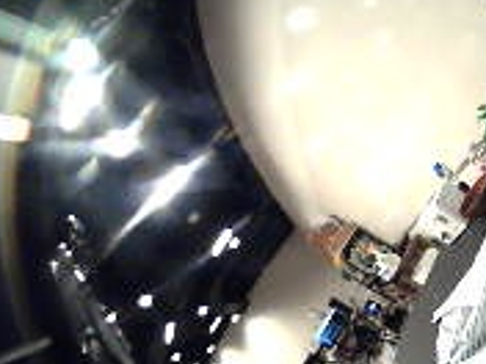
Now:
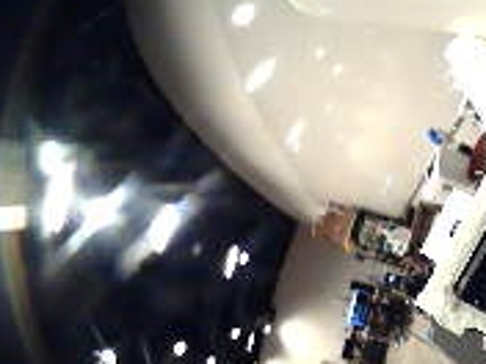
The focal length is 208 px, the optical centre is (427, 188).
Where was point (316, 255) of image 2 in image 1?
[304, 262]
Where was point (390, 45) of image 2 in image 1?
[419, 84]
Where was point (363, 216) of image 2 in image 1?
[359, 235]
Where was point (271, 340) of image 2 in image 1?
[236, 331]
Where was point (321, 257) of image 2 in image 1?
[308, 267]
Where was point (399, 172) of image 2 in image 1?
[402, 199]
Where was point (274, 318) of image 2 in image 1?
[245, 310]
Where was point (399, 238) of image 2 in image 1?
[388, 262]
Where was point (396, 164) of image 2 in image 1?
[402, 191]
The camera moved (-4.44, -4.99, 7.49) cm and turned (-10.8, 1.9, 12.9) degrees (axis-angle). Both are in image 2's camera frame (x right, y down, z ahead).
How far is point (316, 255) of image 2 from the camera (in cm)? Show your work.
Match in image 1: (304, 262)
Lens distortion: too large to triangulate
Estimated depth: about 581.4 cm
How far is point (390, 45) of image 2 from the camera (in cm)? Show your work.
Match in image 1: (419, 84)
Lens distortion: too large to triangulate
Estimated depth: about 68.9 cm
